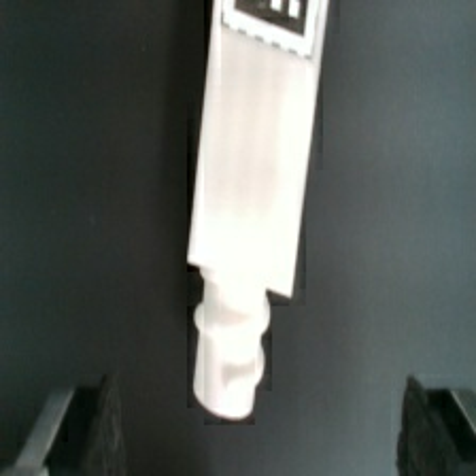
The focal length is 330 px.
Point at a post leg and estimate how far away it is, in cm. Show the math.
Pixel: (256, 171)
Opposite edges: (194, 200), (299, 212)
Size in pixels = sqrt((299 - 194)^2 + (212 - 200)^2) = 106 px
Real size: about 3.1 cm
Distance = focal length * real size / size in pixels = 330 * 3.1 / 106 = 9.7 cm
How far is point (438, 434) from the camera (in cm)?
6.9
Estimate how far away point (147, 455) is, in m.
0.13
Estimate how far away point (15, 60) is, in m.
0.12
